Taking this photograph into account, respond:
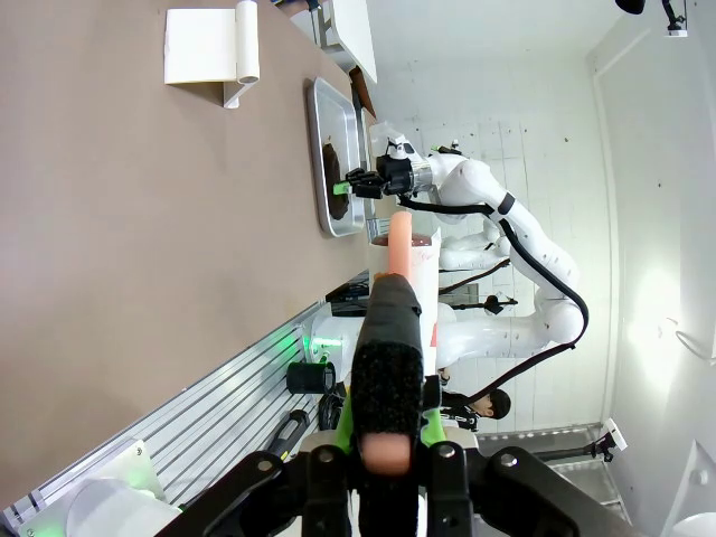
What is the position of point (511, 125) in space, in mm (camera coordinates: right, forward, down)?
(1512, 3637, -1463)

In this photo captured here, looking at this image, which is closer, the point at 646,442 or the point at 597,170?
the point at 646,442

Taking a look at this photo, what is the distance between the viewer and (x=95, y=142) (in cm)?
29.7

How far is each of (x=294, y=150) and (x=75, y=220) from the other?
50.6 centimetres

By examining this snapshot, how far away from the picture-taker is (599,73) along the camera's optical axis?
306.7cm

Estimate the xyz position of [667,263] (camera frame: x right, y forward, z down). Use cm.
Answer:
(235.8, 247.5, -8.3)

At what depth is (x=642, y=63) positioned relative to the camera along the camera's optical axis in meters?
2.236

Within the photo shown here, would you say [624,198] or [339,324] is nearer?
[339,324]

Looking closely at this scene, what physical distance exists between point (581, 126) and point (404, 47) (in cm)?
189.2

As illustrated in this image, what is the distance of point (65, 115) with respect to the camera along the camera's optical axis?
0.852ft

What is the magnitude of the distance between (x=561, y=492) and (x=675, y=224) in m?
3.182

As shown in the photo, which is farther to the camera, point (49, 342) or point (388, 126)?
point (388, 126)

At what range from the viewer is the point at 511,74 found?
3.500 m

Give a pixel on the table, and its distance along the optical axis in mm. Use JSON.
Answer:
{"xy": [133, 225], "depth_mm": 347}

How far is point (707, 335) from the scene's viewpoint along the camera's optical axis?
1.935m

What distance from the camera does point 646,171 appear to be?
2.622 m

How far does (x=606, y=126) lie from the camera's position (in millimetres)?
3201

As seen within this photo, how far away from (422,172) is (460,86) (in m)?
3.368
